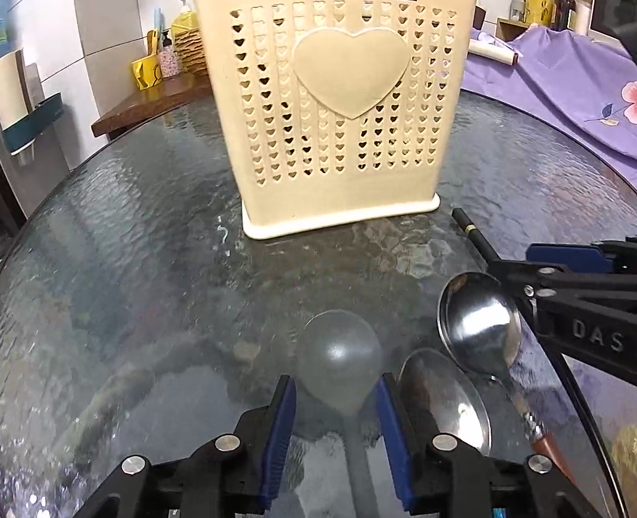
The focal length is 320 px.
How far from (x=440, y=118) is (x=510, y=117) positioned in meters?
0.348

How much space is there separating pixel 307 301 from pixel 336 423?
0.065 metres

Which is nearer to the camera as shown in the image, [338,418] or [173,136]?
[338,418]

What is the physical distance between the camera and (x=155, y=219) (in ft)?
0.761

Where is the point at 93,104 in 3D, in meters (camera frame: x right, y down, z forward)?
(-0.576, -0.416, 0.606)

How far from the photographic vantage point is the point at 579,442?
9.0cm

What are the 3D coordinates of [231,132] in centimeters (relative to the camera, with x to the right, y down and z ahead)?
(-4.3, -6.4, 14.9)

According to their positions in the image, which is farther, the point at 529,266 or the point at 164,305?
the point at 164,305

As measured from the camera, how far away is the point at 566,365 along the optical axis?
0.383ft

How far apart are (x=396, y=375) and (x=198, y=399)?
0.088m

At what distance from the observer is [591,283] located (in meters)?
0.079

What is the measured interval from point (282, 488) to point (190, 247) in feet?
0.513

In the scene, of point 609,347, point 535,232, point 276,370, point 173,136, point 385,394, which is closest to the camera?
point 609,347

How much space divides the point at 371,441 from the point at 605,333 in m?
0.092

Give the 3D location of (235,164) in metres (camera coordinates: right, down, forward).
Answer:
(-0.044, -0.051, 0.164)

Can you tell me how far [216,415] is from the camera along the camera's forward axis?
120mm

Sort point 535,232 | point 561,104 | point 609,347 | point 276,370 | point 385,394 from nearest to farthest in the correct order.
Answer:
point 609,347, point 385,394, point 276,370, point 535,232, point 561,104

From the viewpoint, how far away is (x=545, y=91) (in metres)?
0.524

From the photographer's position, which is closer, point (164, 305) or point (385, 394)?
point (385, 394)

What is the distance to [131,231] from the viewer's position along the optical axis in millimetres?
225

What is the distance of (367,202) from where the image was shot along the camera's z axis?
0.198 m

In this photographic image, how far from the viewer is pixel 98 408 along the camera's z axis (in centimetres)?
12.2
